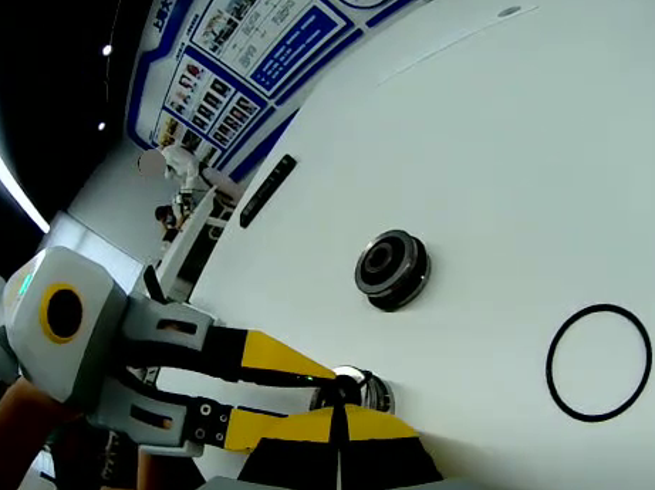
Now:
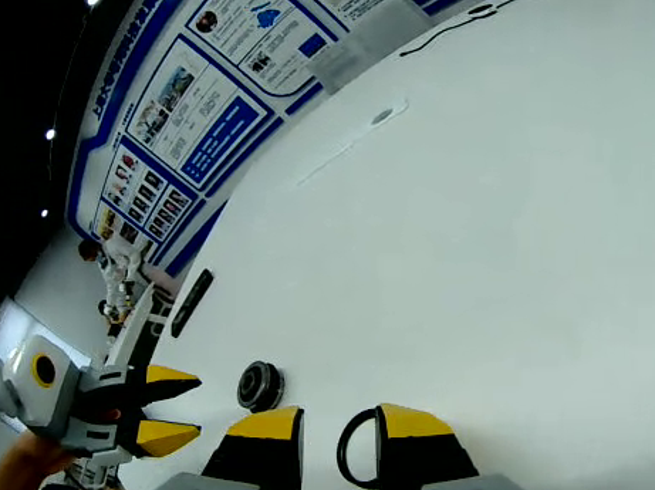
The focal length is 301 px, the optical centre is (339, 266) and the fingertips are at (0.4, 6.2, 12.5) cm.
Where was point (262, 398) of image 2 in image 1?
[401, 283]
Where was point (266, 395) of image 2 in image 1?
[408, 279]
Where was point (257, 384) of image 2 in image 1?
[393, 262]
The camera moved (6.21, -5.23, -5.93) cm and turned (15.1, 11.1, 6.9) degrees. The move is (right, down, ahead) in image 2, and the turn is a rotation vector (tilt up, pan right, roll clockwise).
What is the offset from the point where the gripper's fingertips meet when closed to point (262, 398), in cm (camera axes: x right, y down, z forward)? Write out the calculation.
Same point in image 1: (401, 283)
Lens distortion: too large to triangulate
Depth by eye ≈ 20.3 cm
Right of the camera ≈ -5.8 cm
Down from the camera ≈ 9.8 cm
Offset = (right, down, depth) − fingertips = (-5.8, 9.8, 20.3) − (0.4, 6.2, 12.5) = (-6.2, 3.6, 7.8) cm
Is that point where the fingertips would close? no
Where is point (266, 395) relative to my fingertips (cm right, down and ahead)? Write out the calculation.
Same point in image 1: (408, 279)
Lens distortion: too large to triangulate
Depth by eye ≈ 20.5 cm
Right of the camera ≈ -5.5 cm
Down from the camera ≈ 9.6 cm
Offset = (right, down, depth) − fingertips = (-5.5, 9.6, 20.5) − (0.4, 6.2, 12.5) = (-5.9, 3.4, 8.0) cm
Is that point where the fingertips would close? no
